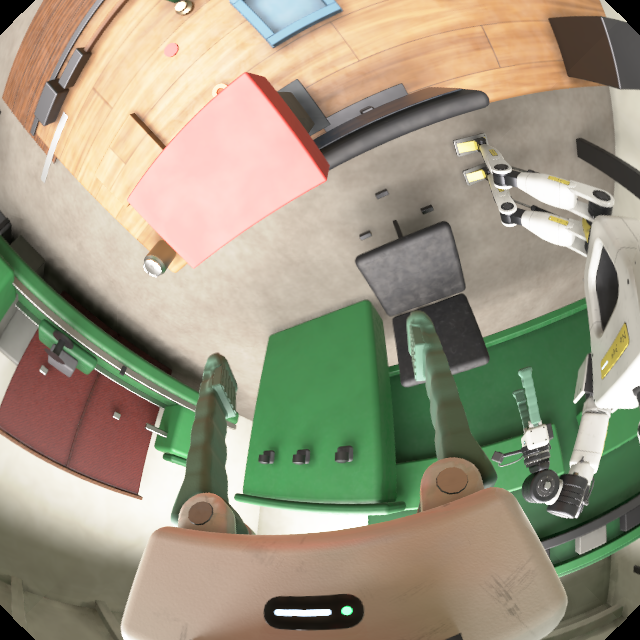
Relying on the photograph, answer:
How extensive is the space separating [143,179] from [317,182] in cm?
13.9

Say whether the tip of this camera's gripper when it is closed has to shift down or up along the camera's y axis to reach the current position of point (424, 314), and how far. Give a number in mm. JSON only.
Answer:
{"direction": "up", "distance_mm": 26}

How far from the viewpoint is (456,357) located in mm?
1090

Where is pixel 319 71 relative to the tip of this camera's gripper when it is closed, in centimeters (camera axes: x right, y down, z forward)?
(0.0, -57.3, 20.7)

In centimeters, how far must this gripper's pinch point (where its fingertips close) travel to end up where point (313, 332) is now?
201.6

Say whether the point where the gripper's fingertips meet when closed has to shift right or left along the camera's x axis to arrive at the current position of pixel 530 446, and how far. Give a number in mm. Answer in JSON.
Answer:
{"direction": "right", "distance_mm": 424}

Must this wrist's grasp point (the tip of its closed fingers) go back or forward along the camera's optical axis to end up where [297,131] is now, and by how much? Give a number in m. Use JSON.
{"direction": "back", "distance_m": 0.038}

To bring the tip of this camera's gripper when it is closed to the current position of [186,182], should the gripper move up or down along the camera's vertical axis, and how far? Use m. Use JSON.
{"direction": "up", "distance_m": 0.125}

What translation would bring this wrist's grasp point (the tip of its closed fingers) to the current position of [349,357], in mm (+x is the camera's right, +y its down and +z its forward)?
(212, 245, 1644)

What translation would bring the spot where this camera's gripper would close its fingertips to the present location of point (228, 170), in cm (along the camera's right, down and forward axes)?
(-6.1, -12.6, -2.6)

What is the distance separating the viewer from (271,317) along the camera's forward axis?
2.363 meters

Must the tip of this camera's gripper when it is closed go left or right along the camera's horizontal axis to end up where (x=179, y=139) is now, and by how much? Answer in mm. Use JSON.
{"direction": "left", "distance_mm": 96}

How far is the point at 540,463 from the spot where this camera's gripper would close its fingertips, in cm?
54.0

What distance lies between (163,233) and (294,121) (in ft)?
0.466

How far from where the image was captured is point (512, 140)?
976 mm

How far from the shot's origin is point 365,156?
124.0cm

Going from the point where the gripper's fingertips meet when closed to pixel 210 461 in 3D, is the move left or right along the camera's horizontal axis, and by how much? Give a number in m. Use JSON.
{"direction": "left", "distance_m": 0.043}

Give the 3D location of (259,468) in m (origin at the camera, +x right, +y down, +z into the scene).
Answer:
(-0.442, 1.084, 1.635)

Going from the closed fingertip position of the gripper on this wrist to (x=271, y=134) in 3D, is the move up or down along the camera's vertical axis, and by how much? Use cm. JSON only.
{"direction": "up", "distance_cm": 13.9}

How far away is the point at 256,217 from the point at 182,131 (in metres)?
0.087
